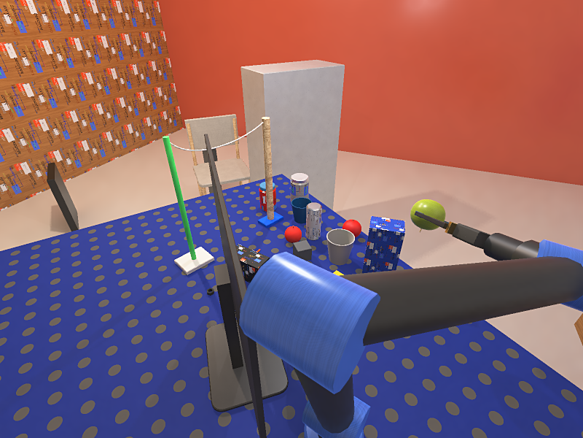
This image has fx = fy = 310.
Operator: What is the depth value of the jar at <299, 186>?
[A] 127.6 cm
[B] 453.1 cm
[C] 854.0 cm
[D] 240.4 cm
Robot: [A] 127.6 cm
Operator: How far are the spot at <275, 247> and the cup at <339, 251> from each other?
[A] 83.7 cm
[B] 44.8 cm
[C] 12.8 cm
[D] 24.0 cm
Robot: [D] 24.0 cm
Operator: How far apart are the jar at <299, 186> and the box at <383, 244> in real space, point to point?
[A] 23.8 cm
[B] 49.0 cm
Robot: [B] 49.0 cm
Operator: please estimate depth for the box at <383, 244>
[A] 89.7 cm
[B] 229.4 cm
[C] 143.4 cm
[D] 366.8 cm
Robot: [A] 89.7 cm
